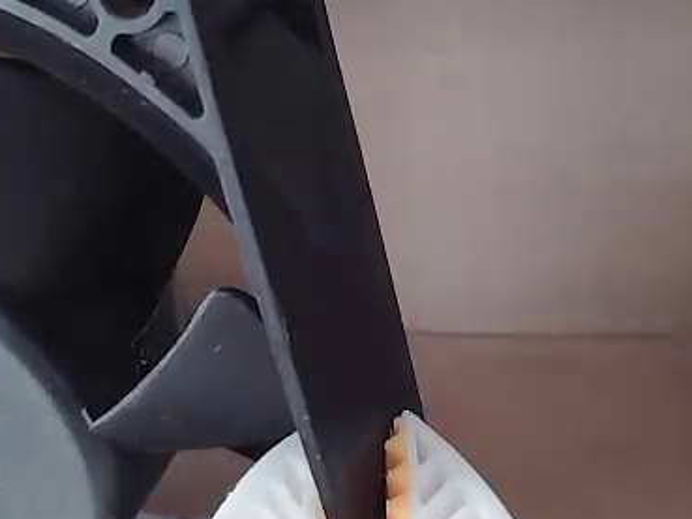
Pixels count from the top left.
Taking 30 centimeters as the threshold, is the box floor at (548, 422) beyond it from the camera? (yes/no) no
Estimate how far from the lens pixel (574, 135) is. 20.6 centimeters
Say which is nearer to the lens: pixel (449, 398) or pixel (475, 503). pixel (475, 503)
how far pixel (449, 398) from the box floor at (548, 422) 2.3 centimeters
